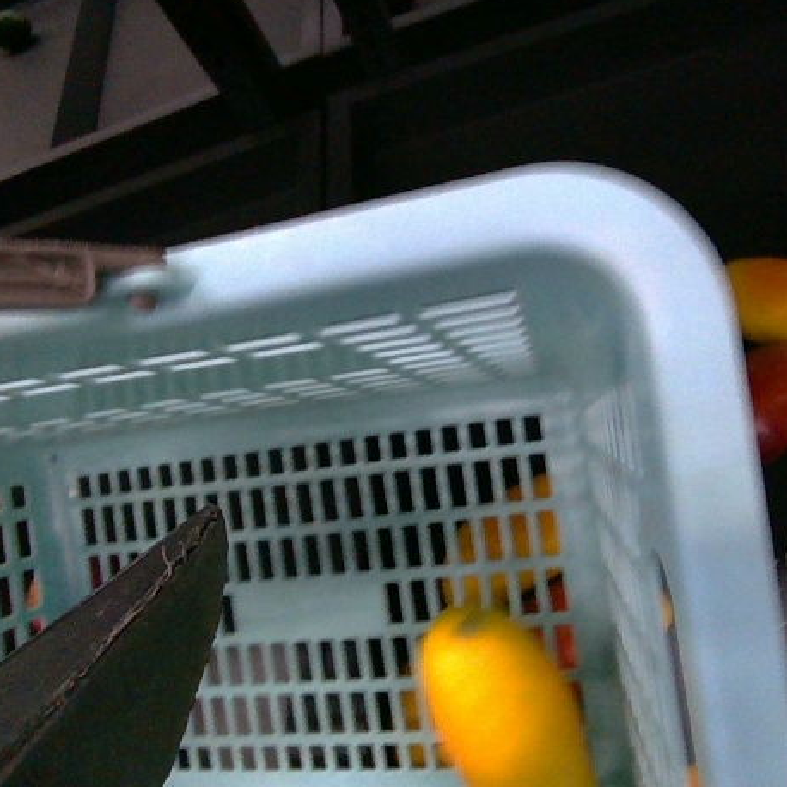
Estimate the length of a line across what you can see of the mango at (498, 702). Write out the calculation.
Physical span: about 6.6 cm
Opposite edges: (430, 719), (571, 685)
Span in pixels = sqrt((571 - 430)^2 + (719 - 685)^2) = 145 px
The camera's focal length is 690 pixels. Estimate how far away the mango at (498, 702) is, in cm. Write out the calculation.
Distance = focal length * physical span / span in pixels = 690 * 6.6 / 145 = 31.4 cm
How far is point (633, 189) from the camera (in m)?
0.138
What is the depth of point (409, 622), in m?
0.364
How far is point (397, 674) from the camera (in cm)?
37.0
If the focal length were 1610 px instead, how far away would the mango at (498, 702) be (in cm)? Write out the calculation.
Distance = focal length * physical span / span in pixels = 1610 * 6.6 / 145 = 73.3 cm
